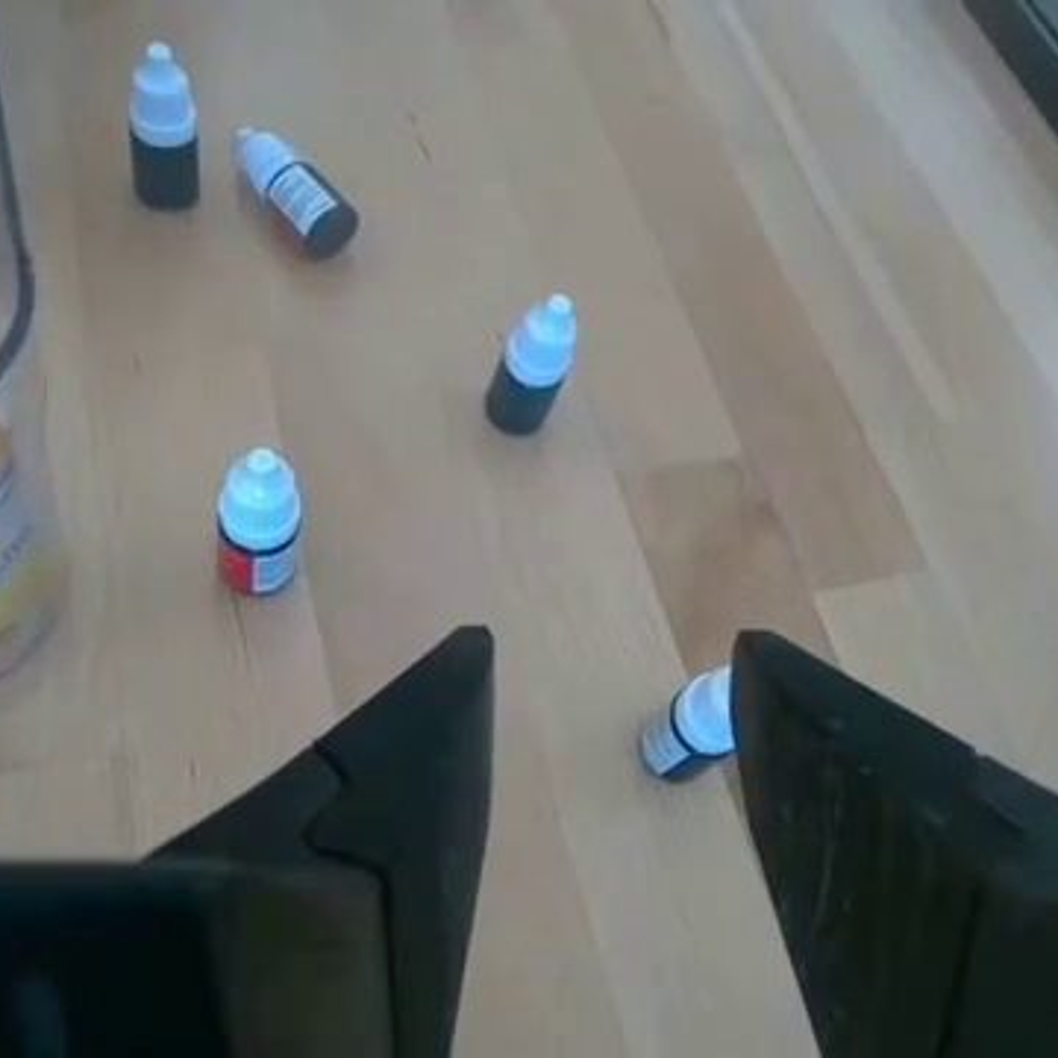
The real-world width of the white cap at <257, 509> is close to 17 mm.
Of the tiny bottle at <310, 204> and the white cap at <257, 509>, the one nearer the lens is the white cap.
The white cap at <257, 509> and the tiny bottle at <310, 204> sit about 119 mm from each other.
